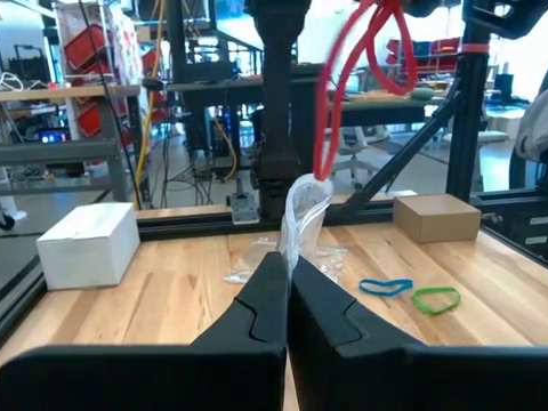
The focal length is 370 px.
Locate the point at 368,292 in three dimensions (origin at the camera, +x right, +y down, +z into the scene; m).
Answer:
(0.125, 0.117, 0.501)

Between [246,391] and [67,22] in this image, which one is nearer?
[246,391]

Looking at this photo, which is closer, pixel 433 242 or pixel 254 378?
pixel 254 378

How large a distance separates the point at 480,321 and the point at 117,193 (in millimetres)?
2126

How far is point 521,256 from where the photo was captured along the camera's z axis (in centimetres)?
58.8

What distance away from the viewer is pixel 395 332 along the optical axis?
0.064 meters

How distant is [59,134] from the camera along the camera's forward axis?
3.963 m

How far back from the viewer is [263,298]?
75 mm

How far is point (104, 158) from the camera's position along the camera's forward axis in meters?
2.105

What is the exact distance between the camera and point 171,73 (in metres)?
1.053

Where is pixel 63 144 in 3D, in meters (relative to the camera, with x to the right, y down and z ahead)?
(-1.239, -0.359, 2.093)

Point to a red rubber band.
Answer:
(349, 64)

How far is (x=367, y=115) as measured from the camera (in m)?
1.079

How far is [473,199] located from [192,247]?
0.557 meters

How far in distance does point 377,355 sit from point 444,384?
0.039ft

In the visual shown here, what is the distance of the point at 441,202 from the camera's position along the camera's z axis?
0.677 meters

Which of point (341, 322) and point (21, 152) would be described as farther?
point (21, 152)

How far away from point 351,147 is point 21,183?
2.889 m
